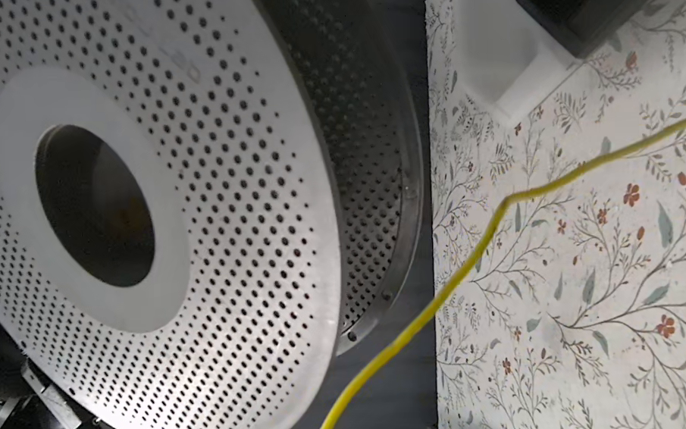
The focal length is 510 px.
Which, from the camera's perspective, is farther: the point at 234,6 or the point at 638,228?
the point at 638,228

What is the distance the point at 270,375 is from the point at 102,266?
7.9 centimetres

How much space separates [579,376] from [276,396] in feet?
1.149

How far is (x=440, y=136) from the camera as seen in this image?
2.620 feet

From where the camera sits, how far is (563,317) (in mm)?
448

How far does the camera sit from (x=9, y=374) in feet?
1.113

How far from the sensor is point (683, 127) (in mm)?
323

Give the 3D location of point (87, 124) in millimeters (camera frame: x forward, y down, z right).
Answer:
(173, -24, -78)

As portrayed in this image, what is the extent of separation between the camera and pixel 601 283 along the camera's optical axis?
395mm

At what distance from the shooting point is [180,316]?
0.180 metres

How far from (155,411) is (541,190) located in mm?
374

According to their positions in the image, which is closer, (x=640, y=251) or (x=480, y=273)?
(x=640, y=251)

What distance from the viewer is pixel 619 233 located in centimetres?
37.9

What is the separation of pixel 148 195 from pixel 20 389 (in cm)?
25.1

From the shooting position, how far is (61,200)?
20.1cm

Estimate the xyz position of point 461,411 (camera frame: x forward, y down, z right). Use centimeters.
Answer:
(67.9, 26.3, 16.8)

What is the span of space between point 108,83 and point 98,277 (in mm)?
72

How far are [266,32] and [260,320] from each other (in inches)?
3.07

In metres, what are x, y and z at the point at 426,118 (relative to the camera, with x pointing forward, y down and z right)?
(0.887, -0.147, 0.146)

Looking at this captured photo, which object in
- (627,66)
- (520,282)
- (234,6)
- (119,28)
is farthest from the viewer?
(520,282)

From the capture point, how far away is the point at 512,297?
0.544 metres

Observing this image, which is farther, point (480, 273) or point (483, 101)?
point (480, 273)

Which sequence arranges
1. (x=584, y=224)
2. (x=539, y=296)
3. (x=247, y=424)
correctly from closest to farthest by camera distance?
(x=247, y=424), (x=584, y=224), (x=539, y=296)
